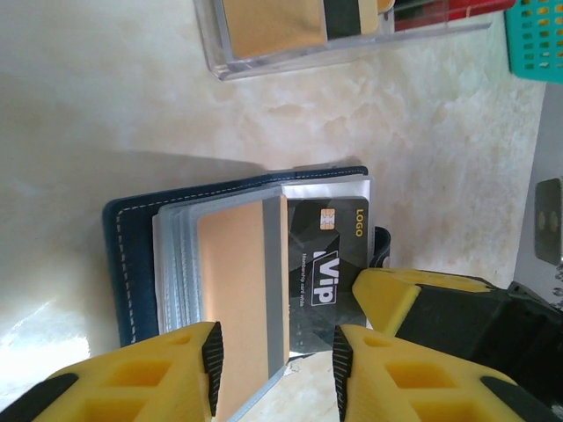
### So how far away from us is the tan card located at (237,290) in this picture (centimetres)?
13.6 centimetres

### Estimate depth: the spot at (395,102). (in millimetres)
231 millimetres

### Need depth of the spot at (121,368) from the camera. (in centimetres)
6.9 centimetres

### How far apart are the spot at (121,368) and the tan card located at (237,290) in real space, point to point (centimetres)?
6.9 centimetres

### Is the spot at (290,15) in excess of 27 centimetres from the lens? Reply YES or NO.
NO

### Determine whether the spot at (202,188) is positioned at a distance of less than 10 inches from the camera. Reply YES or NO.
YES

